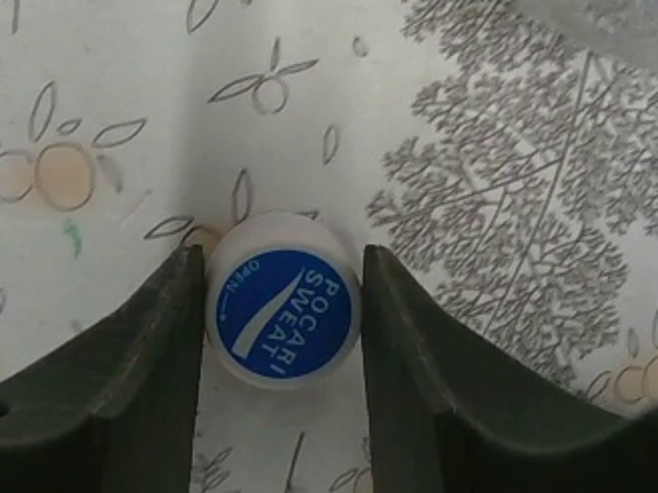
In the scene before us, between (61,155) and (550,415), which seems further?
(61,155)

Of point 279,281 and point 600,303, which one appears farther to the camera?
point 600,303

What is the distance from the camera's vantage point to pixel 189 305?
0.122 metres

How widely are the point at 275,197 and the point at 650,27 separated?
0.271 feet

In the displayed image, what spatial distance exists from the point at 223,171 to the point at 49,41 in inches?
1.58

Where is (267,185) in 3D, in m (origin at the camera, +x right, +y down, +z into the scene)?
(-0.012, -0.012, 0.152)

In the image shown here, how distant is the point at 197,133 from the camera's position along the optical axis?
14.8 cm

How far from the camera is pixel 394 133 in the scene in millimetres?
154

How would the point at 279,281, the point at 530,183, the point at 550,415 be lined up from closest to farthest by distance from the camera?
the point at 550,415 < the point at 279,281 < the point at 530,183

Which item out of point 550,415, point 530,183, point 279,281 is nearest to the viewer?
point 550,415

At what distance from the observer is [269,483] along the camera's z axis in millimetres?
169

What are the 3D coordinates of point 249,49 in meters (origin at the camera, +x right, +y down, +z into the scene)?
(-0.015, -0.037, 0.145)

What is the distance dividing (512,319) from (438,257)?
0.071 feet

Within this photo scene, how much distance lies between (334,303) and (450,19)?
2.33 inches

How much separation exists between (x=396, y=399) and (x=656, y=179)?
0.092 meters

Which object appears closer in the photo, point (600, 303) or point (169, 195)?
point (169, 195)

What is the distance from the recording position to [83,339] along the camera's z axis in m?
0.098

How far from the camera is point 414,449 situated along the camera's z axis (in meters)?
0.090

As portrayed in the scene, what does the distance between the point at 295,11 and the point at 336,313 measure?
0.185 ft

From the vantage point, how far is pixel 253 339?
0.139 m

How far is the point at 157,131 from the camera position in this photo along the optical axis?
0.146 meters

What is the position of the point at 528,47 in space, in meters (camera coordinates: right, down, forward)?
(0.039, -0.039, 0.154)

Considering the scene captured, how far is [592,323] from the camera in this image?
0.171 m
